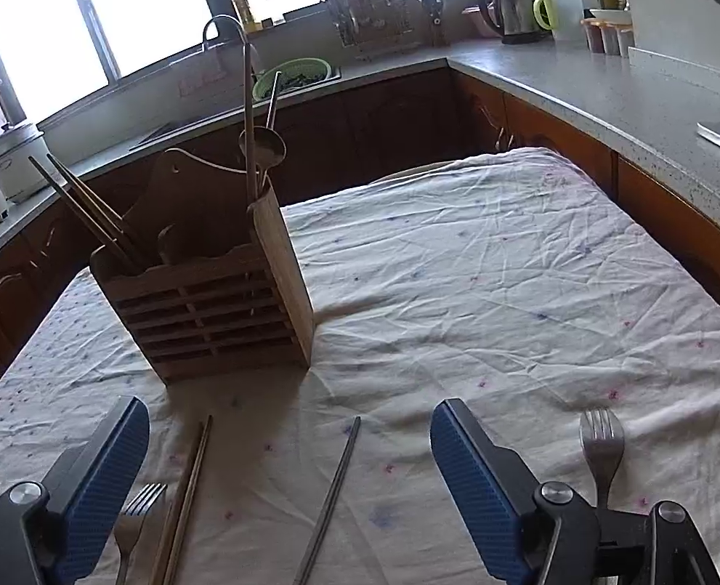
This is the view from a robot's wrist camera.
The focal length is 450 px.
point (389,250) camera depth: 47.4 cm
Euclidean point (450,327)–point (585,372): 11.7 cm
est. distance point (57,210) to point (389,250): 139.9 cm
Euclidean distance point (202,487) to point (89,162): 185.2 cm
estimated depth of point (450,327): 35.3 cm
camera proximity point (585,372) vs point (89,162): point (585,372)
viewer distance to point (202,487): 27.2 cm
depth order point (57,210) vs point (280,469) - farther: point (57,210)
